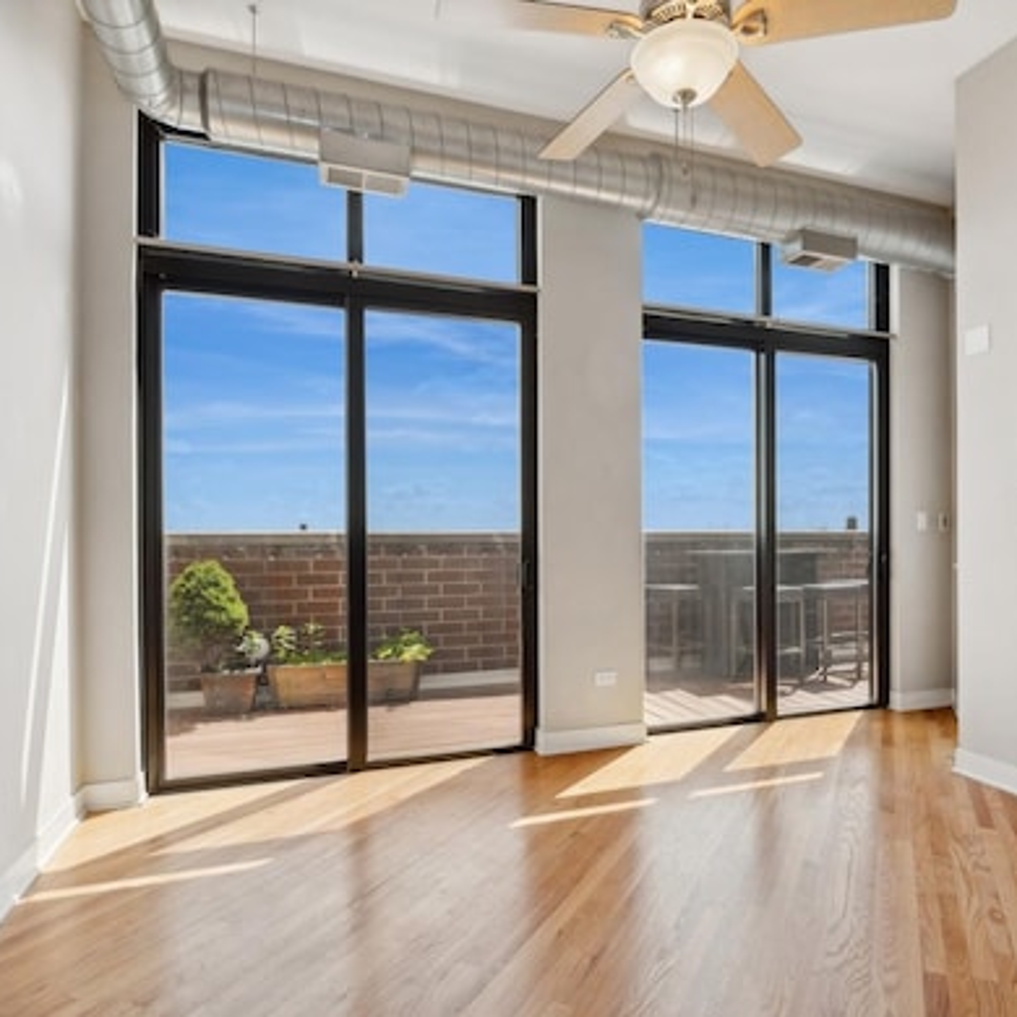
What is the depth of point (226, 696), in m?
3.87
